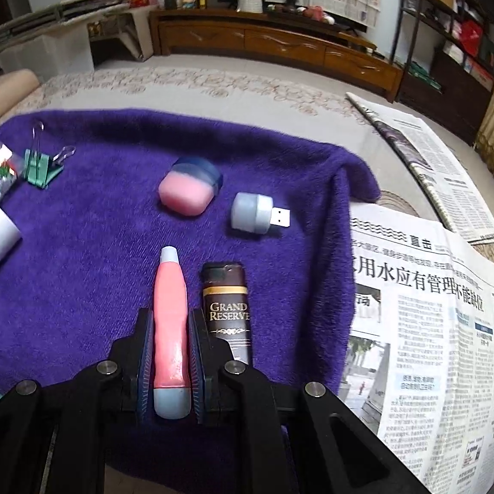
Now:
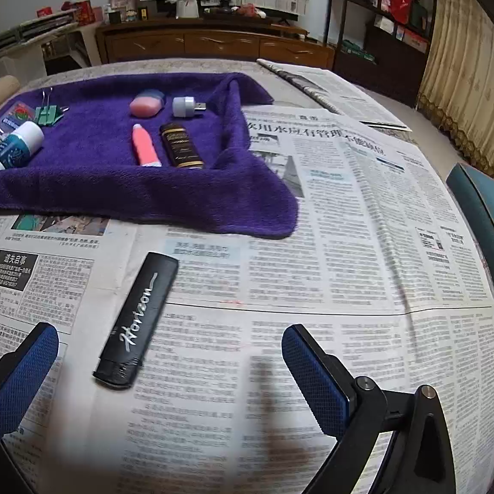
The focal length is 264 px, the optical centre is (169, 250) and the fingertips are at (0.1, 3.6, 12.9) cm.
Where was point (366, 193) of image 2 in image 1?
[446, 413]
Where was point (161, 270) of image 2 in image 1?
out of view
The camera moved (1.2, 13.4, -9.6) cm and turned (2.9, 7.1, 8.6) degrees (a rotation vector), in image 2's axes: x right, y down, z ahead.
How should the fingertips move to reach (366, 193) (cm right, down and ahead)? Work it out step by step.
In image 1: (446, 413)
Lens distortion: too large to triangulate
Depth ≈ 18.7 cm
Right of the camera ≈ 17.9 cm
Down from the camera ≈ -5.2 cm
From the fingertips = (right, down, depth) − fingertips = (17.9, -5.2, 18.7) − (0.1, 3.6, 12.9) = (17.8, -8.8, 5.8) cm
Would closing now pinch that exact spot? no
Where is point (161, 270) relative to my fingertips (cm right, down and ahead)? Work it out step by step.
In image 1: out of view, so can't triangulate
Depth ≈ 15.0 cm
Right of the camera = (x − centre x) × depth / focal length = (161 − 169) × 15.0 / 264 = -0.5 cm
Down from the camera = (y − centre y) × depth / focal length = (270 − 250) × 15.0 / 264 = 1.1 cm
From the fingertips = (right, down, depth) − fingertips = (-0.5, 1.1, 15.0) − (0.1, 3.6, 12.9) = (-0.6, -2.5, 2.1) cm
Would closing now pinch that exact spot? no
